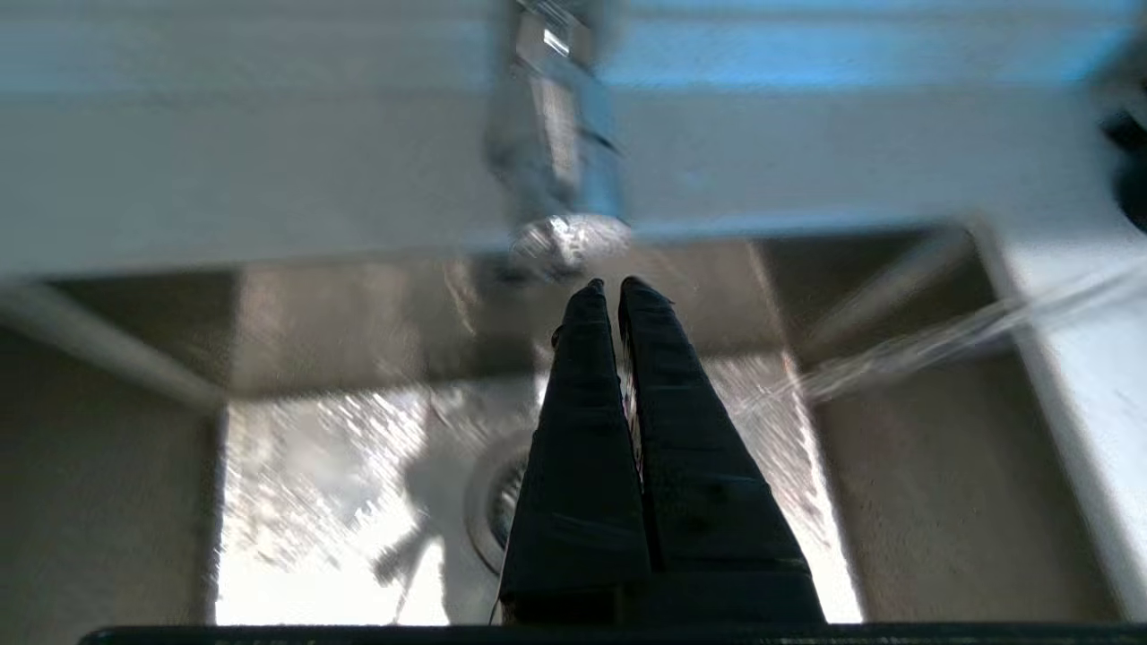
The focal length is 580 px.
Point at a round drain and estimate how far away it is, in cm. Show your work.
Pixel: (499, 468)
Edges: (478, 551), (506, 438)
Size in the image = √((506 − 478)² + (551 − 438)²) = 116 px
Physical size ≈ 8.2 cm
Depth = focal length × physical size ÷ size in the image = 580 × 8.2 ÷ 116 = 41.0 cm
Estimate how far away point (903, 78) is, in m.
0.323
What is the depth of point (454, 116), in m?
0.276
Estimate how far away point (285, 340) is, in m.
0.316
